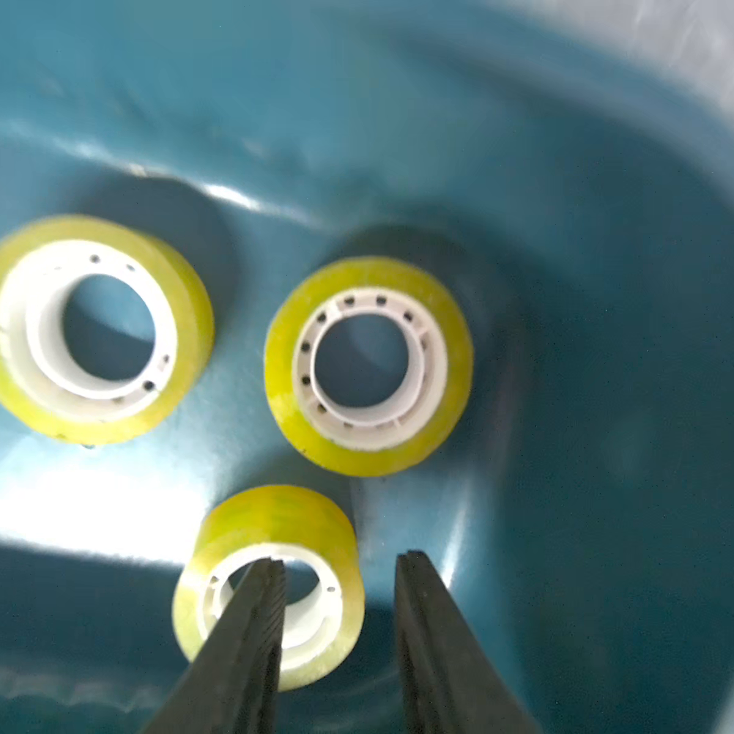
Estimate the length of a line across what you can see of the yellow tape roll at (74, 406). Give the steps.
True size ~ 4.6 cm
Edges: (53, 436), (123, 227)
Size in pixels = sqrt((123 - 53)**2 + (436 - 227)**2) = 220 px
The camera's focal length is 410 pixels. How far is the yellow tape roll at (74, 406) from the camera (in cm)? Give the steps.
Depth = focal length * true size / size in pixels = 410 * 4.6 / 220 = 8.6 cm
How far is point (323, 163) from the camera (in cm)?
9.4
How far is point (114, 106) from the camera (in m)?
0.092
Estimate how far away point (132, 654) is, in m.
0.118
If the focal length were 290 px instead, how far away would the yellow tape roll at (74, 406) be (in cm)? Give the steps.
Depth = focal length * true size / size in pixels = 290 * 4.6 / 220 = 6.1 cm
